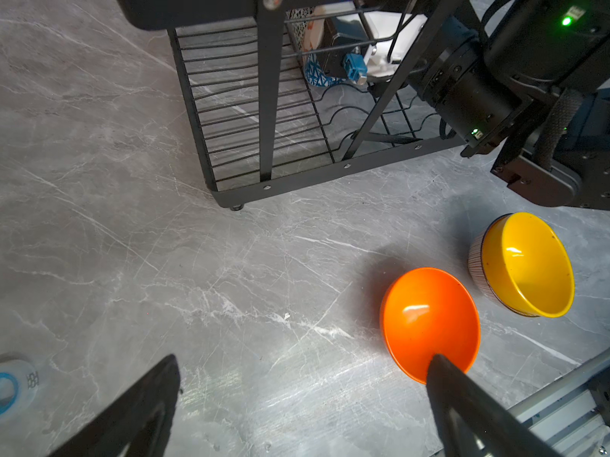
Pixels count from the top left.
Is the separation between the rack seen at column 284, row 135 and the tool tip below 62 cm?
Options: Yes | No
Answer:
Yes
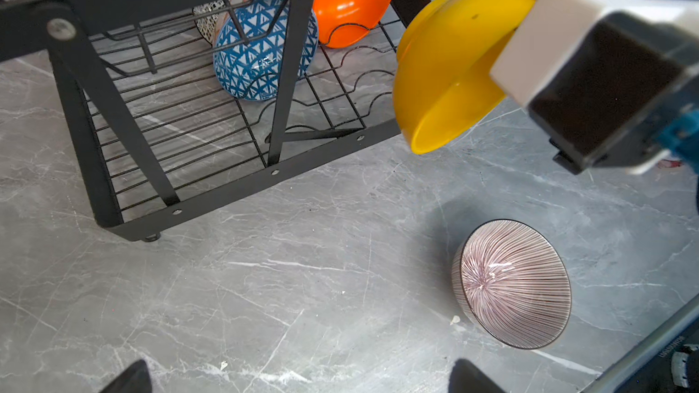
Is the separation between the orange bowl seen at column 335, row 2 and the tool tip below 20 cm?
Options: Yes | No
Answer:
No
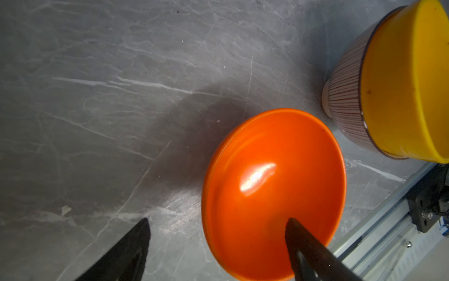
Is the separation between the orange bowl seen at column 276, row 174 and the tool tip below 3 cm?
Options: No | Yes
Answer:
No
